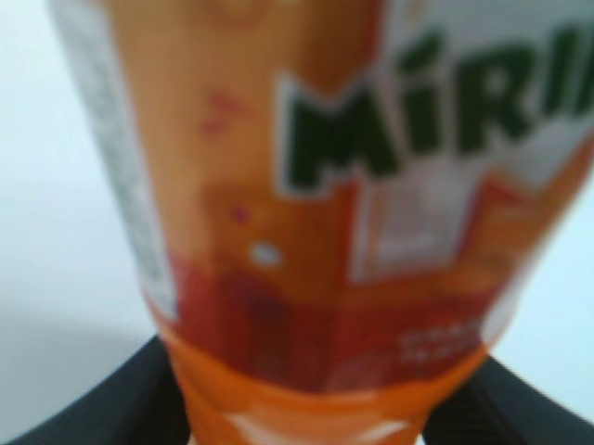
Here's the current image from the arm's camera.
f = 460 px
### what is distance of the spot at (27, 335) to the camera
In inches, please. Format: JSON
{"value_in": 6}

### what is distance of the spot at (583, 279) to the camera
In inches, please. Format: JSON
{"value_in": 7}

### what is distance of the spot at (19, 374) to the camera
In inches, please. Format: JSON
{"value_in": 6}

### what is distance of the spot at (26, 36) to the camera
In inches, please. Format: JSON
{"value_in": 13}

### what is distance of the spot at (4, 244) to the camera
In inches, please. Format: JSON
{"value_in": 8}

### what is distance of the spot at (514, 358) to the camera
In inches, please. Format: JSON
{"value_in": 6}

